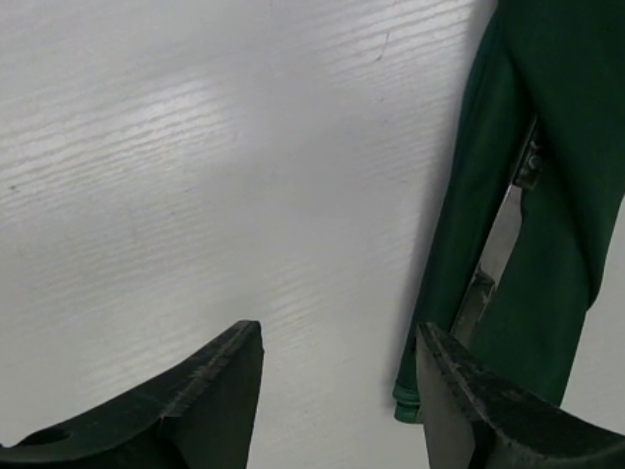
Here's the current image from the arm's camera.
Determine the distance from the spot at column 274, row 150 to the spot at column 335, row 12. [m] Round it. Answer in JSON.
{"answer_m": 0.06}
i need the depth for the spot at column 233, row 247
[m] Round it. Answer in JSON.
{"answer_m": 0.25}
Work out how far the spot at column 155, row 197 is from the spot at column 148, row 420. [m] Round it. Answer in JSON.
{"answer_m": 0.17}
At what distance from the camera does the spot at column 155, row 197 appear in m? Round it. Answer in JSON.
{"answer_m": 0.24}
From where the camera stands, is the spot at column 148, row 420 or the spot at column 607, row 133 closer? Answer in JSON.
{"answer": "spot at column 148, row 420"}
Tell me the distance between the camera and the spot at column 414, row 110. [m] Round it. Answer in JSON.
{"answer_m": 0.24}
Check whether the distance from the camera to the spot at column 335, row 12 is below 0.4 metres. Answer in JSON.
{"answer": true}
